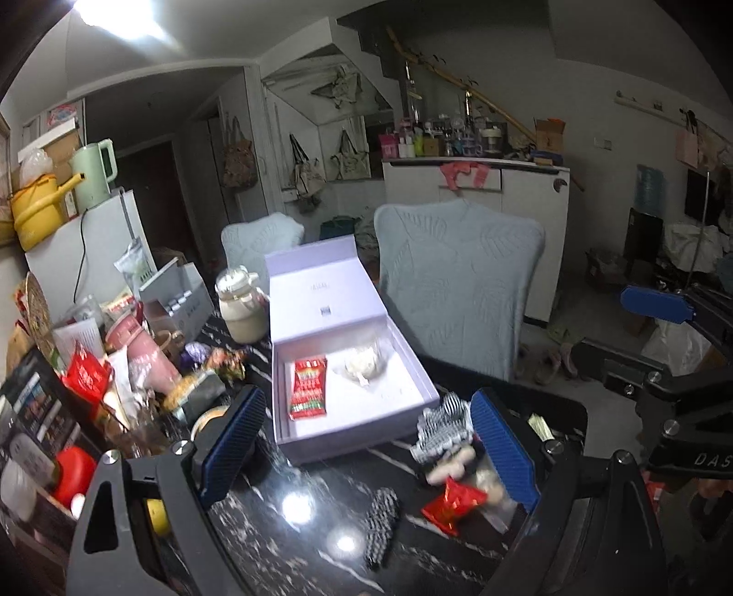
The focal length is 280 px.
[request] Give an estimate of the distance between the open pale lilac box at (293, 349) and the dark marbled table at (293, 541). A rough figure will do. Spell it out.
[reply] Thirty-four centimetres
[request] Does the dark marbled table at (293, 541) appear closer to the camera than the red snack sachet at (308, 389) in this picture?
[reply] Yes
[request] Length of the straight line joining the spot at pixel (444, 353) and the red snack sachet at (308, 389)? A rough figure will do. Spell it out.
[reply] Thirty-nine centimetres
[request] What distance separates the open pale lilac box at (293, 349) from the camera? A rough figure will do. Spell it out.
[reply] Fifty-one centimetres
